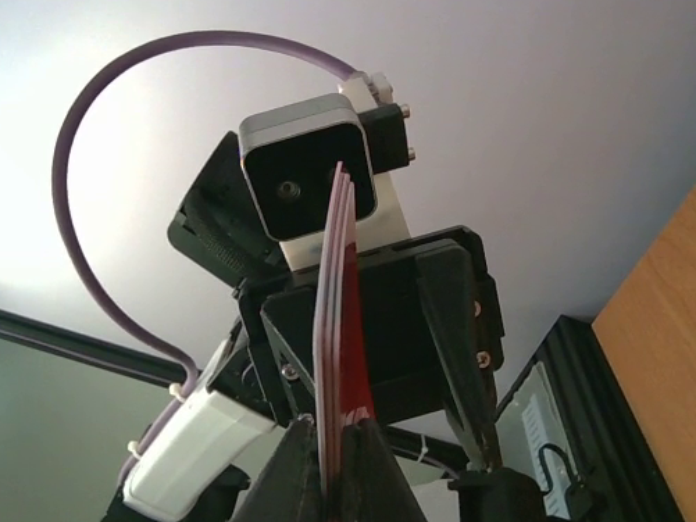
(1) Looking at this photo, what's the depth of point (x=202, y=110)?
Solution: 58.4 cm.
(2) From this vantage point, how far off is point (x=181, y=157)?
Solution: About 61.6 cm.
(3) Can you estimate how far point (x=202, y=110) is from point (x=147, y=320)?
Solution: roughly 33.3 cm
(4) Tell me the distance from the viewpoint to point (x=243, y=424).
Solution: It's roughly 35.7 cm from the lens.
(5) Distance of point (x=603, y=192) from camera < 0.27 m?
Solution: nope
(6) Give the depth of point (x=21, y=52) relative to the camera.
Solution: Looks like 56.2 cm.
